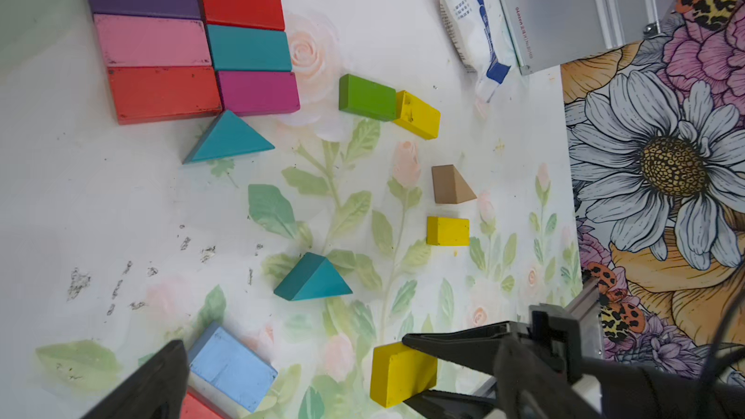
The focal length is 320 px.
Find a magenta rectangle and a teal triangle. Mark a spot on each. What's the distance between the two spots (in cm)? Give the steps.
Magenta rectangle: pixel (257, 93), depth ~ 23.6 cm
Teal triangle: pixel (229, 138), depth ~ 20.7 cm
Difference across the image ~ 3.7 cm
Depth difference = 23.6 - 20.7 = 2.9 cm
Total distance = sqrt(difference across the image**2 + depth difference**2) = sqrt(3.7**2 + 2.9**2) = 4.7 cm
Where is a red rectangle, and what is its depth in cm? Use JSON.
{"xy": [154, 93], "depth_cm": 19.6}
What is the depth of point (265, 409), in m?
0.242
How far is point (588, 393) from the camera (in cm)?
16.1
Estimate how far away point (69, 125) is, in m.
0.183
